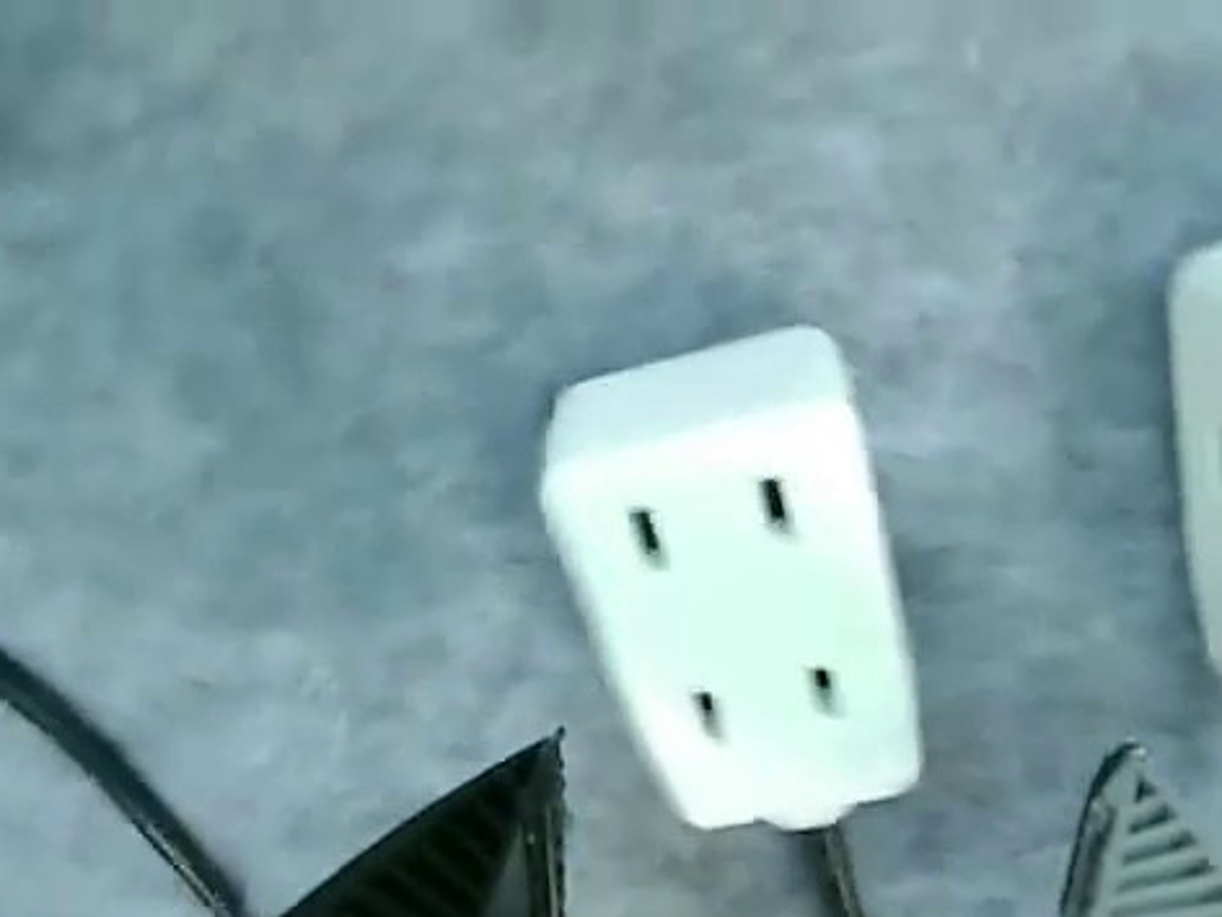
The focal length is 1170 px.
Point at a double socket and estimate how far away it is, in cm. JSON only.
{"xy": [733, 578], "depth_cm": 11.6}
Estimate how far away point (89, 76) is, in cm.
10.7
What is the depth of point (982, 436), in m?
0.120
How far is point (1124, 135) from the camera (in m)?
0.105
